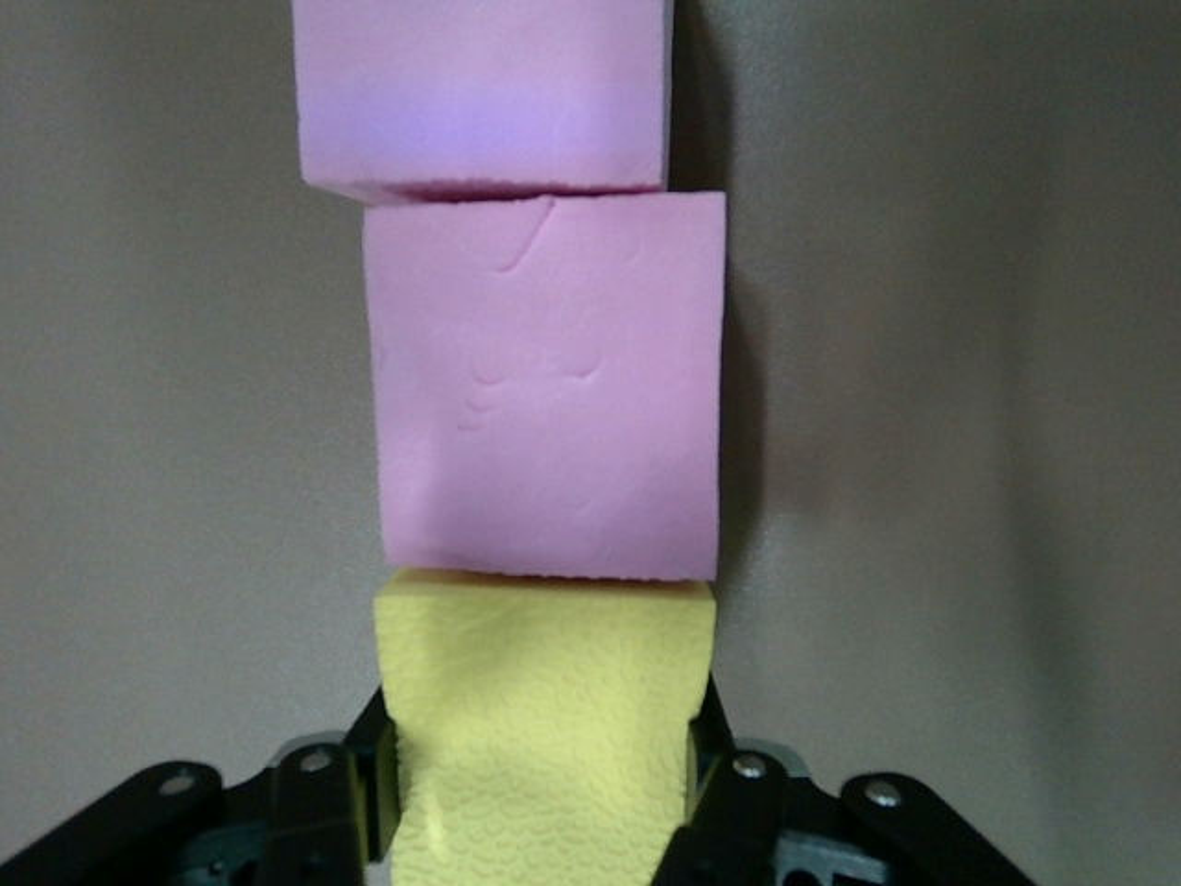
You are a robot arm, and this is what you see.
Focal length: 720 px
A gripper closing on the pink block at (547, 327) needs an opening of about 58 mm.
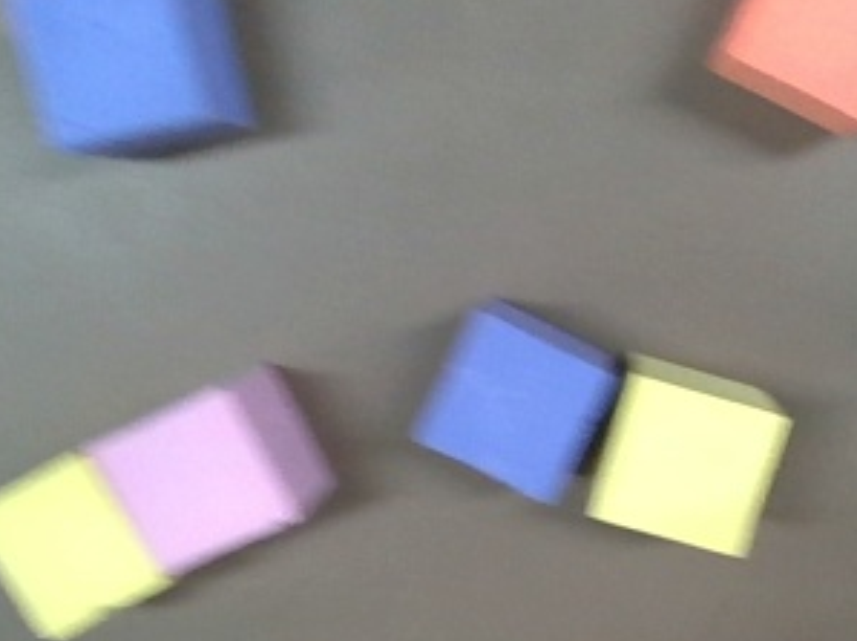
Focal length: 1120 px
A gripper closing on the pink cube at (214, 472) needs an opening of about 81 mm.
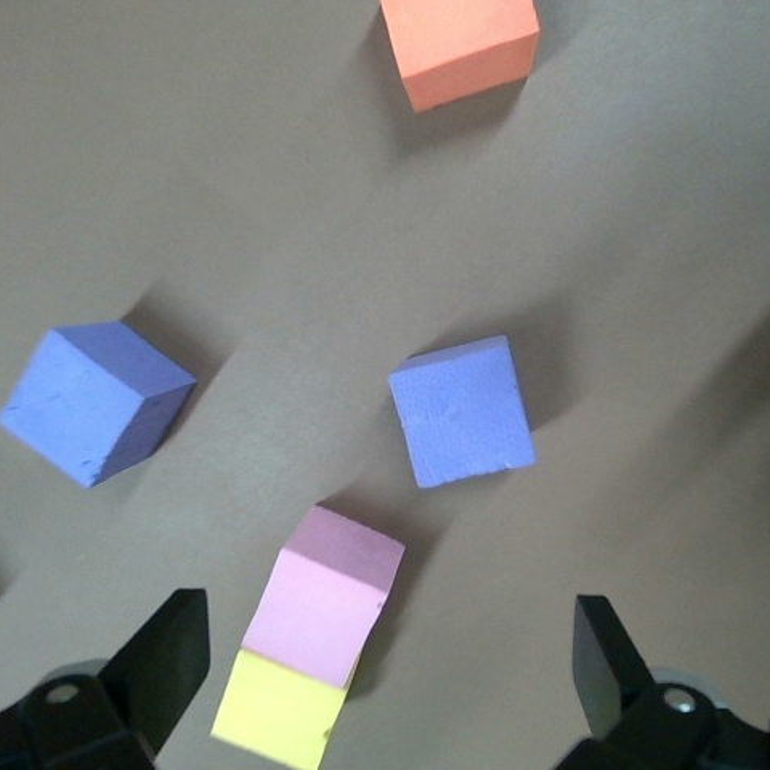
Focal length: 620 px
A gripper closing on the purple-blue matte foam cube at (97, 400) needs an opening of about 83 mm.
